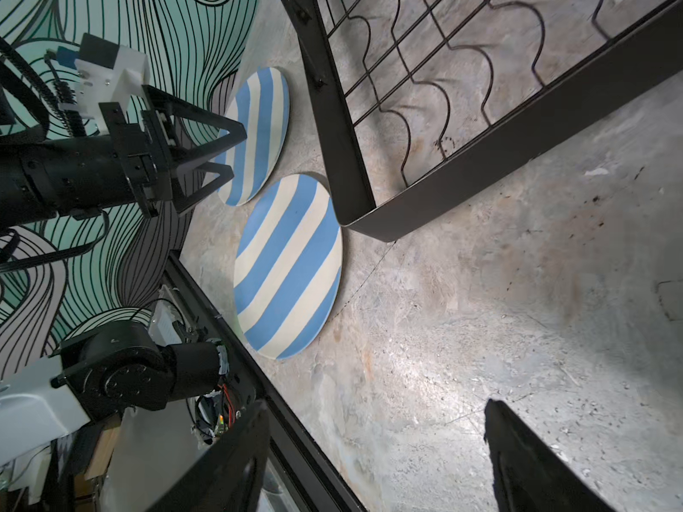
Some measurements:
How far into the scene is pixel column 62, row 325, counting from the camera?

approx. 55.9 centimetres

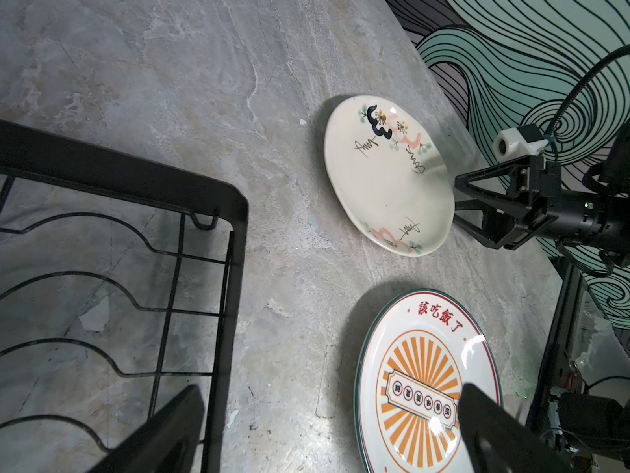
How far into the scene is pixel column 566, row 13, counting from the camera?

approx. 36.9 centimetres

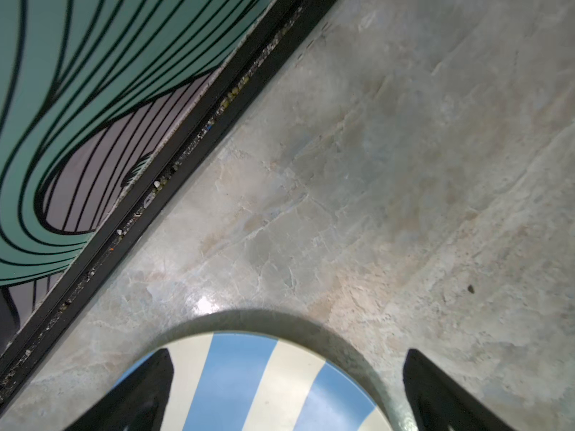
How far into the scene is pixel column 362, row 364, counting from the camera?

approx. 14.3 centimetres

